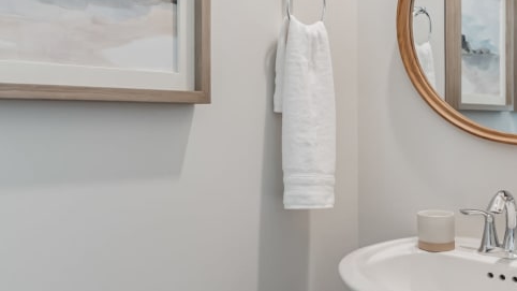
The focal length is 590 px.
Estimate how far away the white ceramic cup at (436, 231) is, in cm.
138.2
